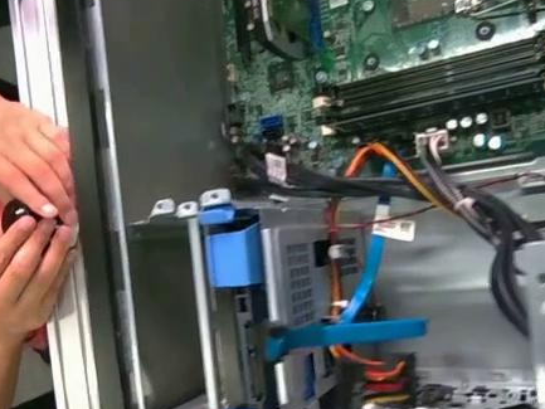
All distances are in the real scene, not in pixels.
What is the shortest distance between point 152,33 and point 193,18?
0.07 metres

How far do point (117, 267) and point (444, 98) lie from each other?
0.746 feet

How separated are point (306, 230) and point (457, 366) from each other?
15.8 cm

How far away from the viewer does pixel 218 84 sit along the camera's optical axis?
40.7cm

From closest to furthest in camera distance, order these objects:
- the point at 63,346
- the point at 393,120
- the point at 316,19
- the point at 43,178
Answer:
1. the point at 393,120
2. the point at 316,19
3. the point at 43,178
4. the point at 63,346

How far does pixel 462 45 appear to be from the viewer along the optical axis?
1.079 ft

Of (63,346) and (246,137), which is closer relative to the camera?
(246,137)

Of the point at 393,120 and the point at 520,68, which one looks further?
the point at 393,120

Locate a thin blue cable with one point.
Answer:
[366, 282]

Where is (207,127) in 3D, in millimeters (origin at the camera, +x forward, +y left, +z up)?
(379, 48, 56)

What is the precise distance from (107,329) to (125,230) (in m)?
0.05

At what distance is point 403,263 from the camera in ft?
1.19

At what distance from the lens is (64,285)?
547 millimetres

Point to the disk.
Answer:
(234, 262)

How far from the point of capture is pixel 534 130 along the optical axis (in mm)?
306

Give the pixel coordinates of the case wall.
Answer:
(129, 193)

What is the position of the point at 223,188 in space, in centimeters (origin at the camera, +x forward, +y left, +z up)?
(39.0, 3.8, 1.2)

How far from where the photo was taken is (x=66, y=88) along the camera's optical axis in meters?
0.28

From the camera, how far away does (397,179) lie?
0.30 metres

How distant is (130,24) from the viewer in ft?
1.01
